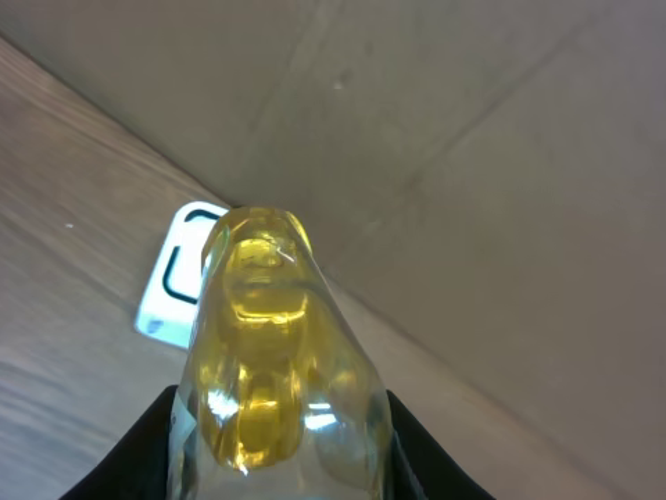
Could you estimate how far the spot at <480, 153> is from the camera?
Answer:
34.7 cm
camera to the spot at <579, 327> distance pls
Answer:
42.4 cm
At what distance from the camera does the spot at <106, 372> appear?
Answer:
39.0 cm
What's the depth of the spot at <14, 39> in this frame?
Answer:
49.3 cm
Let me know the depth of the spot at <489, 347>.
Answer:
50.2 cm
How far does the spot at <362, 124> lie from the point of view of this shot?
Answer:
37.4 cm
